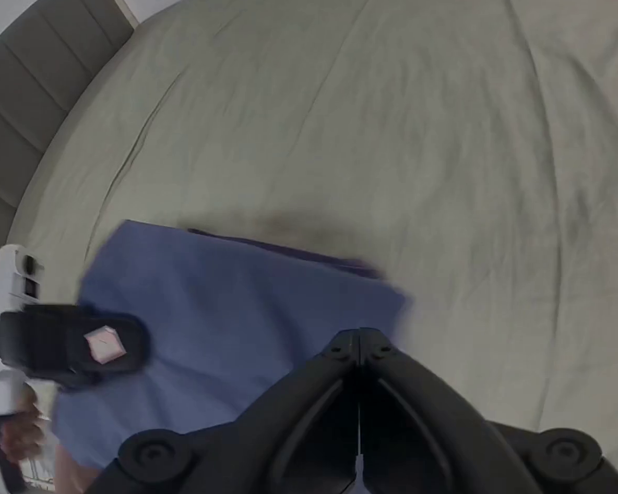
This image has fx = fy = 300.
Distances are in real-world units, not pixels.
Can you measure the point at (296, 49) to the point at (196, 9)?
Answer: 52.5 centimeters
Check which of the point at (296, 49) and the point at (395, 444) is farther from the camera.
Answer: The point at (296, 49)
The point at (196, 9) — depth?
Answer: 57.3 centimeters
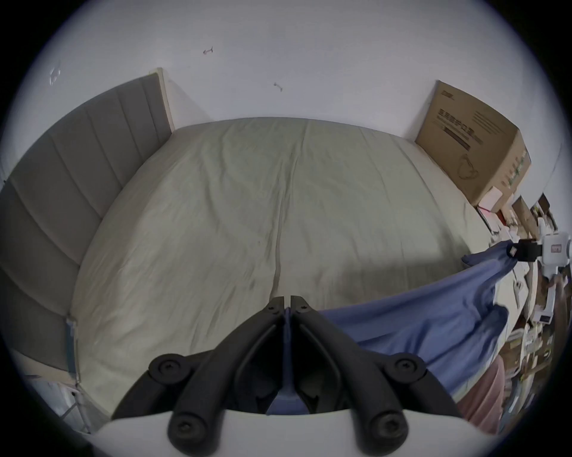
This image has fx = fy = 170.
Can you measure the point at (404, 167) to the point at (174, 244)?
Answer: 77.4 centimeters
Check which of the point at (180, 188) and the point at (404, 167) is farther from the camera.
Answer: The point at (404, 167)
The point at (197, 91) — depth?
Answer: 57.0 centimeters
